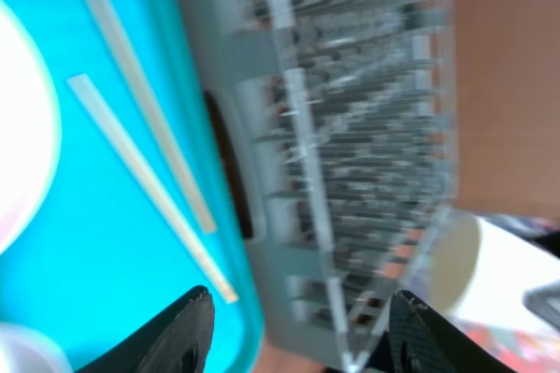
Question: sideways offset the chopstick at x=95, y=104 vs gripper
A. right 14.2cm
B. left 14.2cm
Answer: B

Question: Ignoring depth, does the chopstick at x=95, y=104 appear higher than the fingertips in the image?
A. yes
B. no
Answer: A

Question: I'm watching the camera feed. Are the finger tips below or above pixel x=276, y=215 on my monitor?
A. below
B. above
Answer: A

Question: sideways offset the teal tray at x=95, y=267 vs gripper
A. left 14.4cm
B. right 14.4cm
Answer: A

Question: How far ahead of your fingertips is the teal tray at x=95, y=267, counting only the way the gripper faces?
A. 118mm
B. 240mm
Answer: A

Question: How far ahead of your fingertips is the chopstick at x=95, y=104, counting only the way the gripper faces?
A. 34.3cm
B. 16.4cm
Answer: B

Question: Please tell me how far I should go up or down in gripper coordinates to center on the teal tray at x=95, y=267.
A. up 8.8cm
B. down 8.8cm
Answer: B

